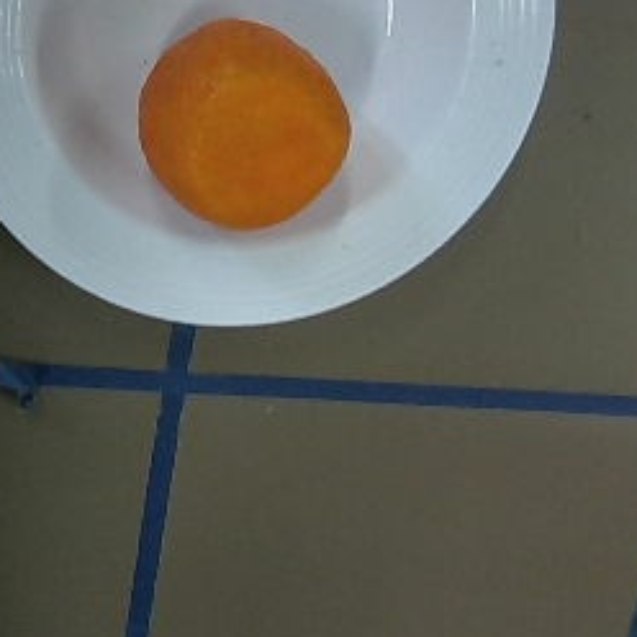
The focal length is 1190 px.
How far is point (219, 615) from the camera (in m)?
0.53
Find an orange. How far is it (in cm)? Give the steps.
Location: (242, 119)
Opposite edges: (167, 50), (312, 196)
Span in the image = √((312 - 167)² + (196 - 50)²) = 206 px
Actual span ≈ 7.1 cm
Distance = focal length · actual span / span in the image = 1190 · 7.1 / 206 = 41.0 cm
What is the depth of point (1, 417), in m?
0.48
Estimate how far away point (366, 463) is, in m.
0.52
